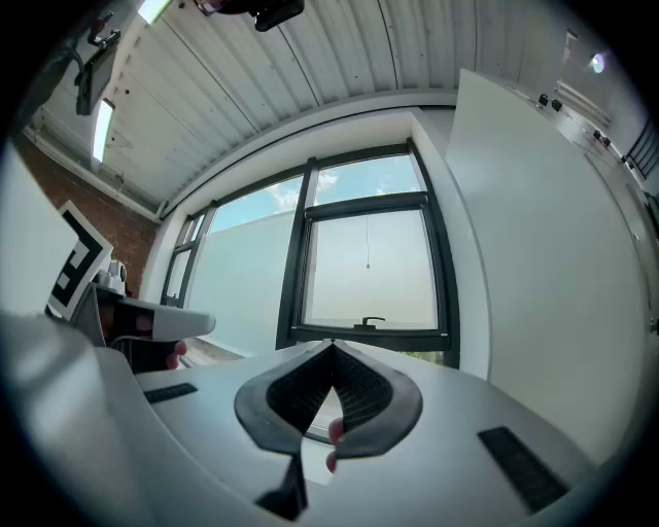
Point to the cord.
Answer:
(368, 267)

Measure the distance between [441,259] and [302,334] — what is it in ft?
2.866

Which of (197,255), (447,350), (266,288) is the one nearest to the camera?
(447,350)

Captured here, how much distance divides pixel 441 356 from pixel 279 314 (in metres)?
0.945

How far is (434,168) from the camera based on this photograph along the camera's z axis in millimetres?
756

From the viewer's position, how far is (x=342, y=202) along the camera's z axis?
3.402 ft

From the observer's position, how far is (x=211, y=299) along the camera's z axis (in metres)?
1.287

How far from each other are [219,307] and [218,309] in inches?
0.95

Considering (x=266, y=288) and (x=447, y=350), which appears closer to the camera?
(x=447, y=350)

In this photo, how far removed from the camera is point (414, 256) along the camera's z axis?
33.95 inches

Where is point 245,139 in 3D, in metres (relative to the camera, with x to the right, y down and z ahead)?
(-0.976, -1.398, 1.320)

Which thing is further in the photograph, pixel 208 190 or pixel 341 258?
pixel 208 190

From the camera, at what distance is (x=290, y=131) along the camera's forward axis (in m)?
1.145

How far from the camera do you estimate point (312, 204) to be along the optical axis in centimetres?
121.5

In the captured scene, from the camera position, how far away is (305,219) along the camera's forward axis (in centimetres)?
109.0

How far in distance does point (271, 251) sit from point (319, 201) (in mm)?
577

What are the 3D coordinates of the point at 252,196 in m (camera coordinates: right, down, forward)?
(-0.937, -0.800, 1.612)

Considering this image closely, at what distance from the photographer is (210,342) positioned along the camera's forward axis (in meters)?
1.135
